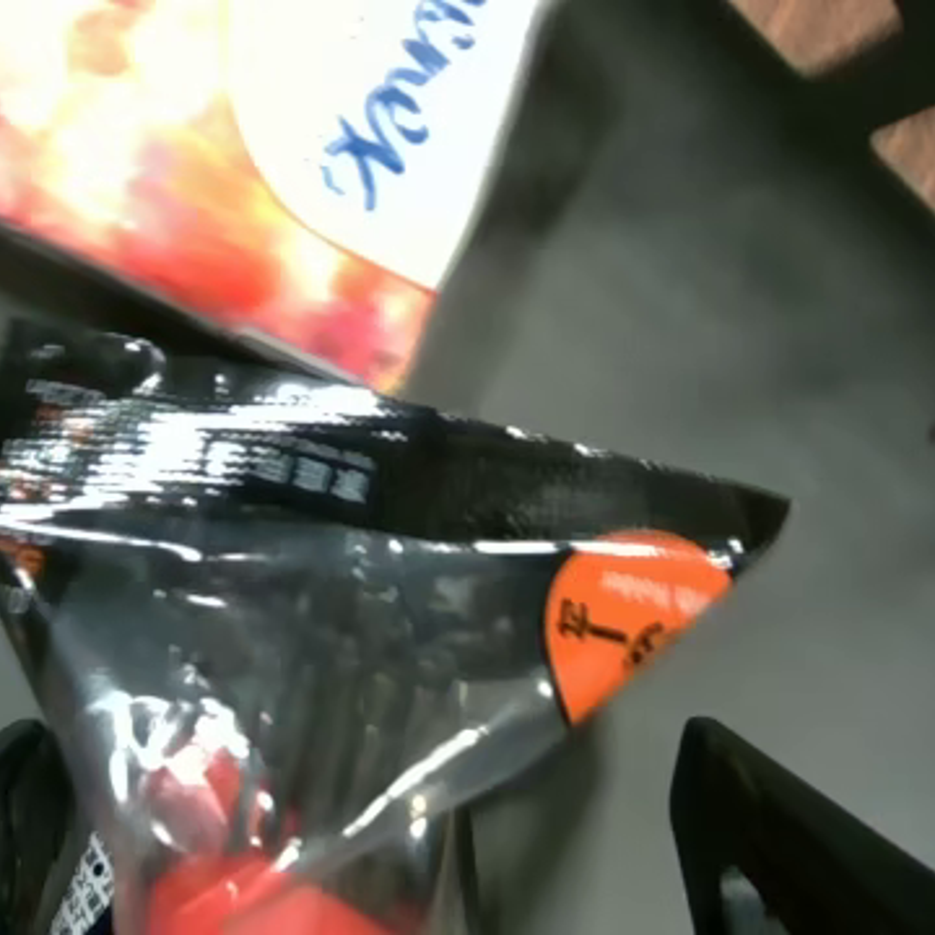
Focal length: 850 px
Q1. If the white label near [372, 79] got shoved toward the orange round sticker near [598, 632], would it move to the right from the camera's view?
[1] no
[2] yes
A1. 2

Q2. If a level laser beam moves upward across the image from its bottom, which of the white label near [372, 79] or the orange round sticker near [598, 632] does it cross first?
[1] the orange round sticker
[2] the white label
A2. 1

